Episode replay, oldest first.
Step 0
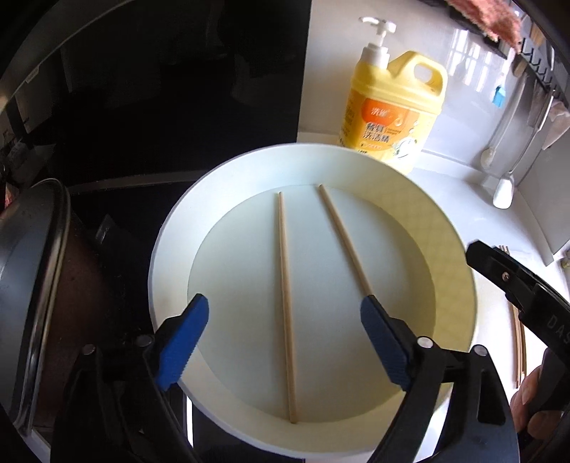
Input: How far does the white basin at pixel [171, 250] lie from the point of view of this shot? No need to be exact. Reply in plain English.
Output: Along the camera's viewing axis, the white basin at pixel [171, 250] is 6 inches out.
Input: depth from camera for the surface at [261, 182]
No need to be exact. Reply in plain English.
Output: The depth of the surface at [261, 182] is 10 inches.
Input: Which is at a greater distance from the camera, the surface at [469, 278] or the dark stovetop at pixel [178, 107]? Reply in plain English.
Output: Between the surface at [469, 278] and the dark stovetop at pixel [178, 107], the one lying at greater depth is the dark stovetop at pixel [178, 107].
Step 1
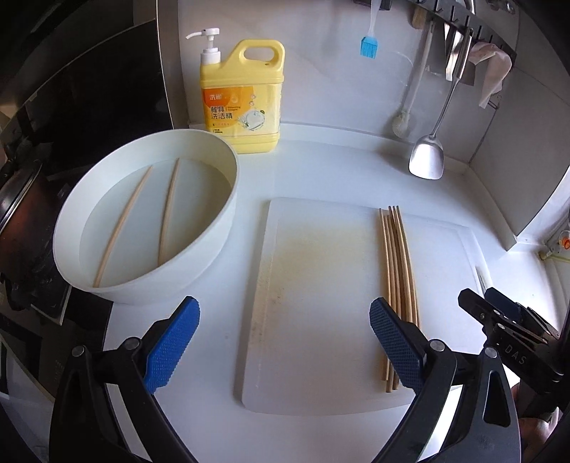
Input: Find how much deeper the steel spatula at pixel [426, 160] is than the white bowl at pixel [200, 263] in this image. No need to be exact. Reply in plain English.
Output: The distance from the camera to the steel spatula at pixel [426, 160] exceeds that to the white bowl at pixel [200, 263] by 6 inches.
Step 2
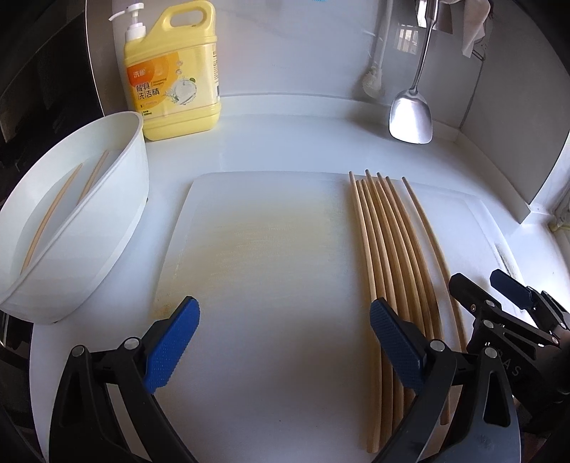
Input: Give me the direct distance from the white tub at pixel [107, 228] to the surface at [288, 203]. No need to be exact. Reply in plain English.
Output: The distance from the white tub at pixel [107, 228] to the surface at [288, 203] is 6 inches.
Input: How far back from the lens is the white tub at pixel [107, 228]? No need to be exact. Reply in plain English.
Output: The white tub at pixel [107, 228] lies at roughly 5 inches from the camera.
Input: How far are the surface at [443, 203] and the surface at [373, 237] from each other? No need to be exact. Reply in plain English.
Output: The vector from the surface at [443, 203] to the surface at [373, 237] has a length of 5 inches.
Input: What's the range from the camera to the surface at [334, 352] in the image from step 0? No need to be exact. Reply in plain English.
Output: From where the picture was taken, the surface at [334, 352] in the image from step 0 is about 6 inches away.
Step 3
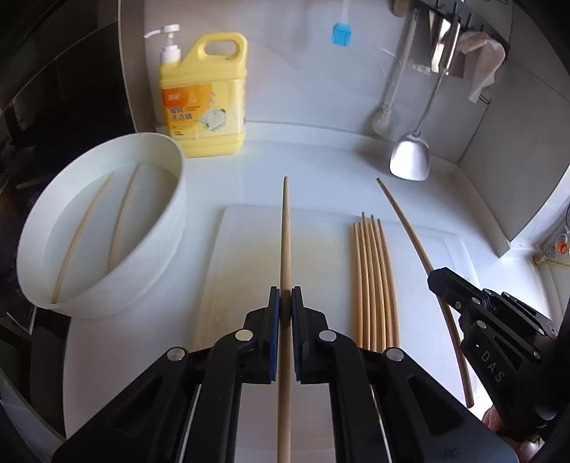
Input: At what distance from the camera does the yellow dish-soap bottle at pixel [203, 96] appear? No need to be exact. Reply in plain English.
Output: The range from the camera to the yellow dish-soap bottle at pixel [203, 96] is 10 inches.
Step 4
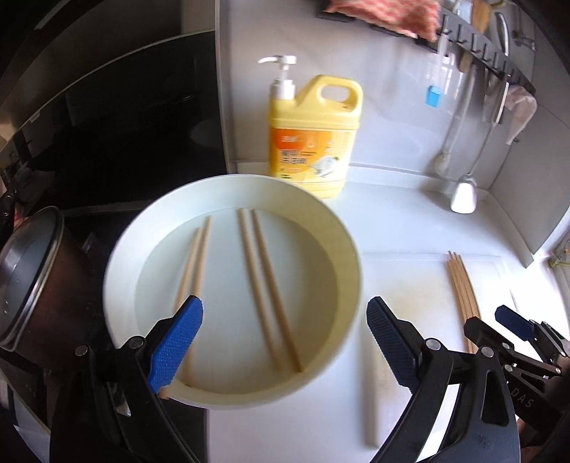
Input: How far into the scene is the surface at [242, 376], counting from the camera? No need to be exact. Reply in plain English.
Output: The surface at [242, 376] has a depth from the camera of 7 inches.
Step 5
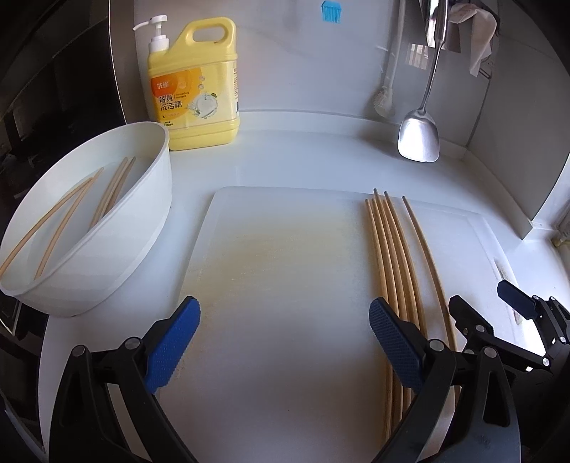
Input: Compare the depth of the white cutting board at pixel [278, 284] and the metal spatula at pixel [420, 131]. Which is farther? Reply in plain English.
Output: Of the white cutting board at pixel [278, 284] and the metal spatula at pixel [420, 131], the one with the larger depth is the metal spatula.
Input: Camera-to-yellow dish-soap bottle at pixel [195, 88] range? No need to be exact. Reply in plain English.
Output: The depth at the yellow dish-soap bottle at pixel [195, 88] is 9 inches.
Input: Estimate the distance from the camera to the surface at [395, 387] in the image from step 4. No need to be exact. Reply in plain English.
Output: Measured from the camera, the surface at [395, 387] in the image from step 4 is 7 inches away.
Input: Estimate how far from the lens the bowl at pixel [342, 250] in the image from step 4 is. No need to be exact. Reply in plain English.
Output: The image puts the bowl at pixel [342, 250] in the image from step 4 at a depth of 10 inches.
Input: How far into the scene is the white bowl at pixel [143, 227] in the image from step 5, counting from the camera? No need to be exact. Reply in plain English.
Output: Relative to the camera, the white bowl at pixel [143, 227] in the image from step 5 sits at a depth of 6 inches.
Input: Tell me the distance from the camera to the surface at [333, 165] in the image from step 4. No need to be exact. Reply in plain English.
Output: The surface at [333, 165] in the image from step 4 sits 13 inches from the camera.
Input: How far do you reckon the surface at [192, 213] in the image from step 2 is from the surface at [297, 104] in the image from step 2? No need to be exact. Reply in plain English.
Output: The direct distance between the surface at [192, 213] in the image from step 2 and the surface at [297, 104] in the image from step 2 works out to 11 inches.
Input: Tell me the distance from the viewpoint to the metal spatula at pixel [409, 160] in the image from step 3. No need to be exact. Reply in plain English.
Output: The metal spatula at pixel [409, 160] in the image from step 3 sits 14 inches from the camera.
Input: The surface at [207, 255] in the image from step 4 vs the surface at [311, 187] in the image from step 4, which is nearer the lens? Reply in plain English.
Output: Of the surface at [207, 255] in the image from step 4 and the surface at [311, 187] in the image from step 4, the one in front from the camera's view is the surface at [207, 255] in the image from step 4.
